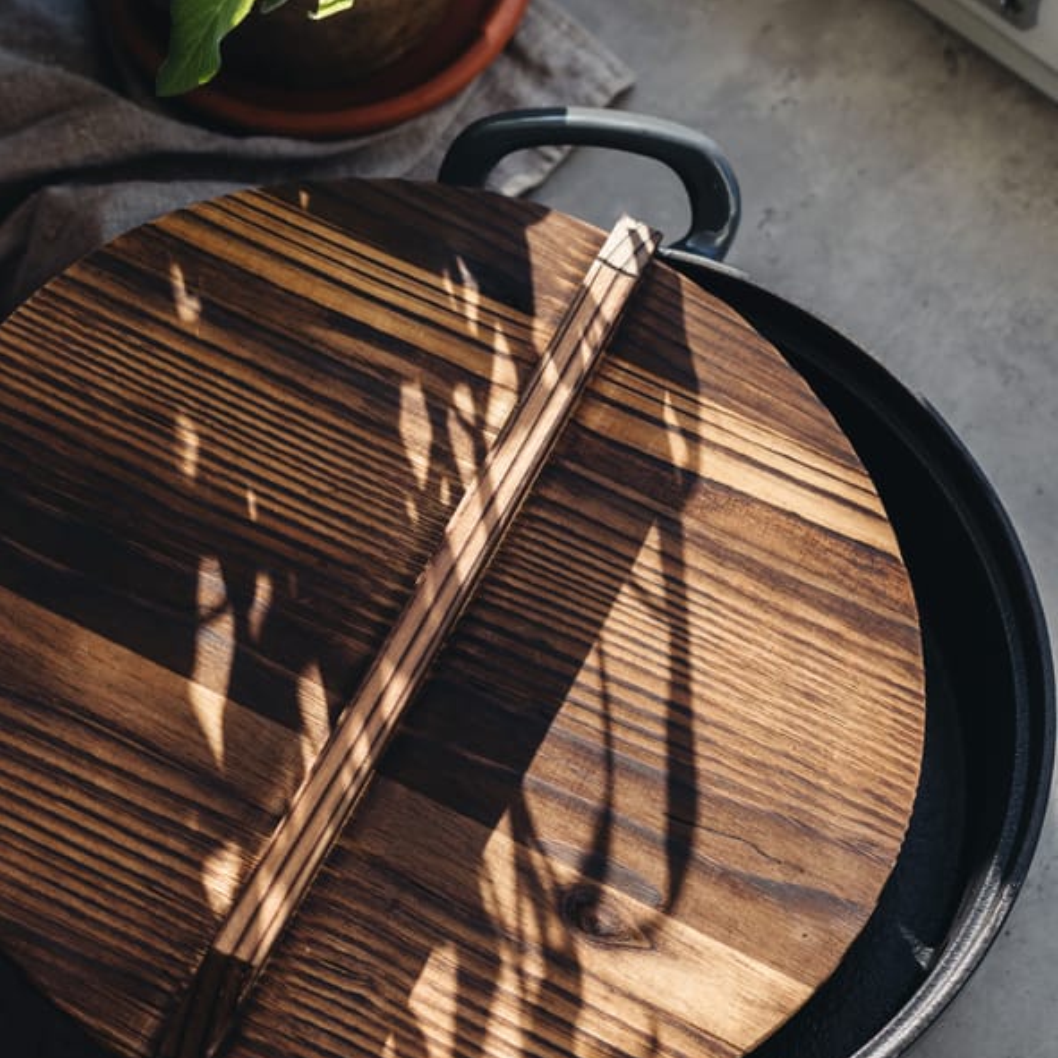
Q: As seen in the photo, which lies farther from the camera: the round wooden lid located at <532, 740> or the terracotta saucer located at <375, 92>? Reply in plain English.
A: The farther one is the terracotta saucer.
